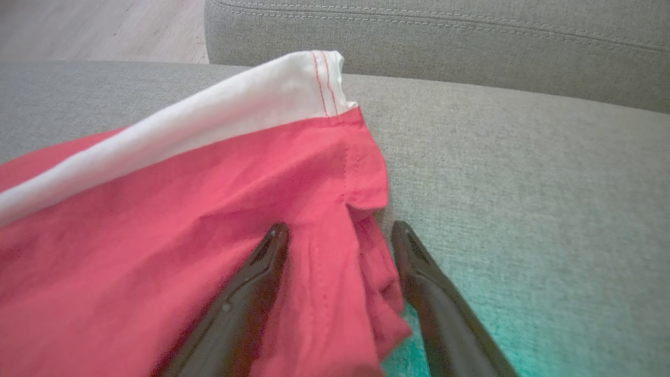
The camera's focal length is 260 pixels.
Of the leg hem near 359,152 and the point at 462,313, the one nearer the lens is the point at 462,313.
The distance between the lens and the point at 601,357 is 3.0 inches.
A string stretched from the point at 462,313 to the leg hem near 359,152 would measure 2.8 inches.
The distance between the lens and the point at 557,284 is 3.4 inches.
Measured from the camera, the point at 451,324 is 2.5 inches away.
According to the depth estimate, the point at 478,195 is 4.2 inches from the camera.
